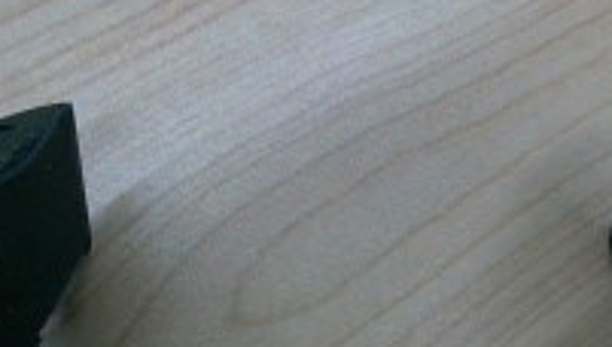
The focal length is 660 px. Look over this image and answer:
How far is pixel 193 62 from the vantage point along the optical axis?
0.368 ft

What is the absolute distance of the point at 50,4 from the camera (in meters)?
0.116

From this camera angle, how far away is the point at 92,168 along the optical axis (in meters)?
0.104

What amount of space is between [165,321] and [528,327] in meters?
0.052

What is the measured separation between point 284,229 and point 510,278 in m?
0.035

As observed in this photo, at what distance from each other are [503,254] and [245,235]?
0.039 meters

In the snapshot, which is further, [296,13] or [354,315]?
[296,13]

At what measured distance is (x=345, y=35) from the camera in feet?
0.377

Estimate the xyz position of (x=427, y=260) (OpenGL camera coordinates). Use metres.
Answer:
(0.018, -0.013, -0.100)

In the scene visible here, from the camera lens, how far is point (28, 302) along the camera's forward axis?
77mm

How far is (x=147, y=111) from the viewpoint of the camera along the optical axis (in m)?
0.108

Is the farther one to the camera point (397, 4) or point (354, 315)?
point (397, 4)

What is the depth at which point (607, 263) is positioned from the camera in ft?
0.328

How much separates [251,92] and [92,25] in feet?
0.102

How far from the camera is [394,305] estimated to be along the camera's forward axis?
9.7cm

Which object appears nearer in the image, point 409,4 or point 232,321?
point 232,321

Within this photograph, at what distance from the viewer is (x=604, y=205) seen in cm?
10.4

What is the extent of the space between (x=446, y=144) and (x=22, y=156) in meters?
0.064

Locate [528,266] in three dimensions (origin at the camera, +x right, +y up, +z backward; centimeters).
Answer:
(3.3, -1.4, -10.0)

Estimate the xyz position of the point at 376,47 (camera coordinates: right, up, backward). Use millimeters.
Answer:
(12, 22, -114)
